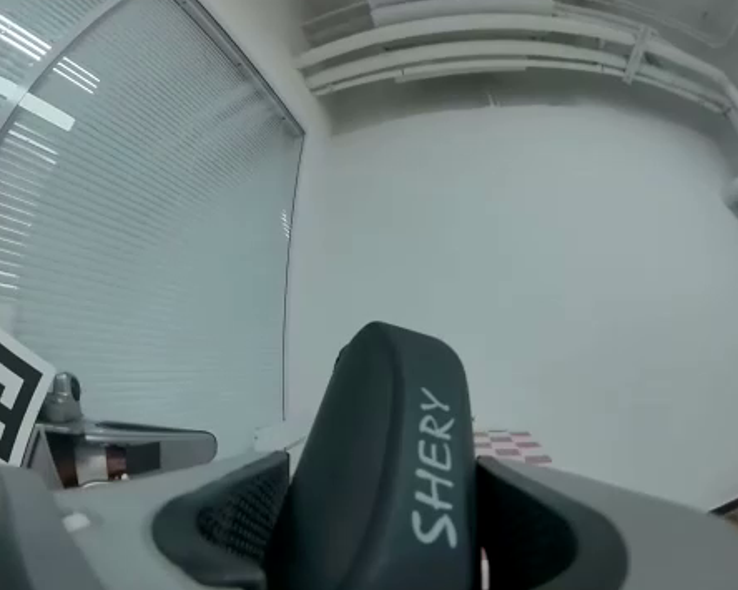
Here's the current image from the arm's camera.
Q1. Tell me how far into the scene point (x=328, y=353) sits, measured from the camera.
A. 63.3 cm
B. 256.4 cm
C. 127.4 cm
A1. C

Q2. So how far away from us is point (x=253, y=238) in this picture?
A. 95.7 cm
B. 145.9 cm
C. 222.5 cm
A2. A

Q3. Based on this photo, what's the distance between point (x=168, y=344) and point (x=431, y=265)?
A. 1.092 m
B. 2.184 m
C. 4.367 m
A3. A

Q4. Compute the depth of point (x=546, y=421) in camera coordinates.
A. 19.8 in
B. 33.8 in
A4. B

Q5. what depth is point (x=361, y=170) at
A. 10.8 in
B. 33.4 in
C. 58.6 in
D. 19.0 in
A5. C

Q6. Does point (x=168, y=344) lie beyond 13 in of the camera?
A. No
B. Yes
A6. B

